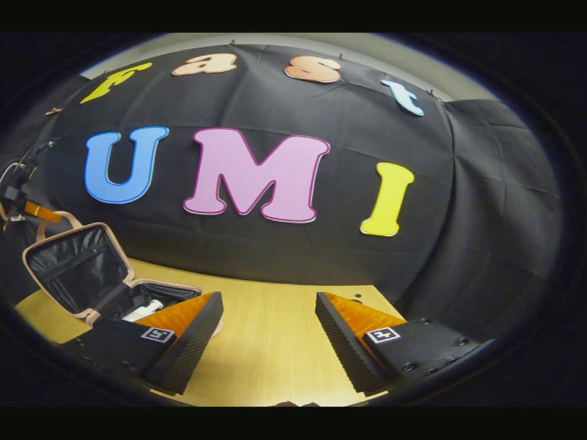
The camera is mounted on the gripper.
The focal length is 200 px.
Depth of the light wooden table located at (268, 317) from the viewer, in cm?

47.9 centimetres

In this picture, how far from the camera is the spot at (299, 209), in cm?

54.5 centimetres

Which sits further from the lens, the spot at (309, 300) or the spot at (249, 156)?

the spot at (309, 300)

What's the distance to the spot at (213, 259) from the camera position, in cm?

57.8 centimetres

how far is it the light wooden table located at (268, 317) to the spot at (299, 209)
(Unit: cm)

35.9 centimetres

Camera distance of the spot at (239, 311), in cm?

47.5 centimetres

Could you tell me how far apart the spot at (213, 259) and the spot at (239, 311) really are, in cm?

21.2 centimetres

